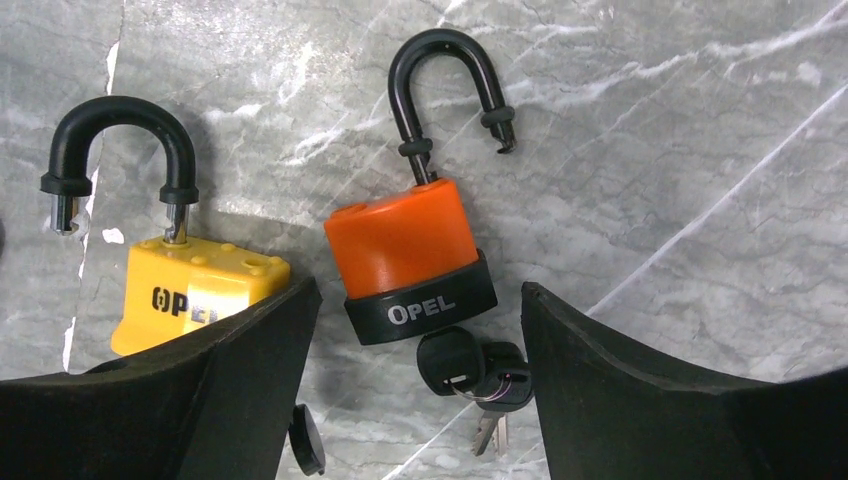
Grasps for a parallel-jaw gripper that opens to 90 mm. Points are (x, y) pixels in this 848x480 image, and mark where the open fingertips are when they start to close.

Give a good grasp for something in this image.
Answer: [[83, 66], [238, 319]]

